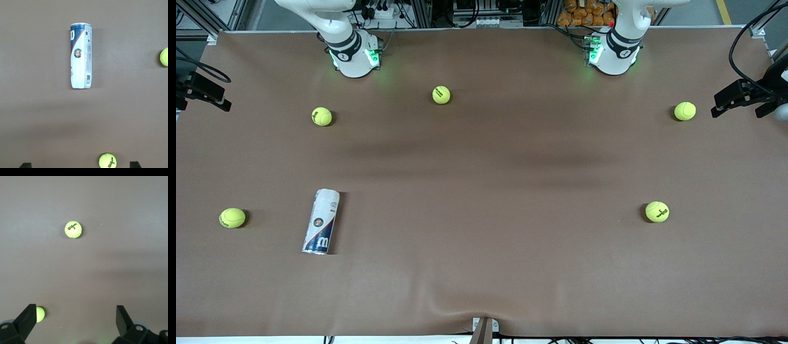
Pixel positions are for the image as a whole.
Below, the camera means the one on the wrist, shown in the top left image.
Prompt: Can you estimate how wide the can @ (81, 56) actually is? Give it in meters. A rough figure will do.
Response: It measures about 0.07 m.

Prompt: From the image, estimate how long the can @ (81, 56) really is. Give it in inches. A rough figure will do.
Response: 8 in or so.

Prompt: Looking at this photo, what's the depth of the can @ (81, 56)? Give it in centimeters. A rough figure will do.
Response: Close to 55 cm.

